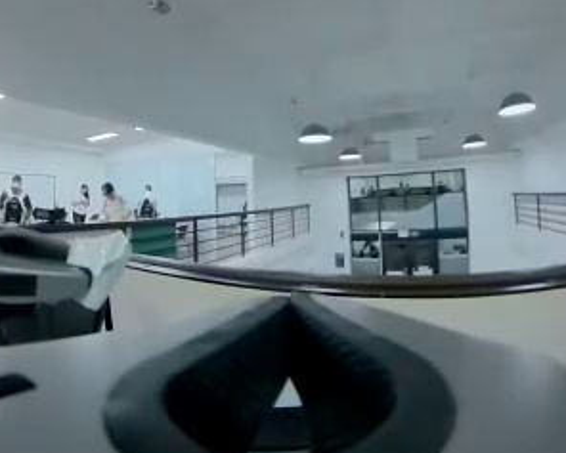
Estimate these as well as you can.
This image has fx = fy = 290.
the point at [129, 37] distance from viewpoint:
2.7 m
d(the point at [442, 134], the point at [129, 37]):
6.7 m
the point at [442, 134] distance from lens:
6.1 m
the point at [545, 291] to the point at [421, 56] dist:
4.5 m
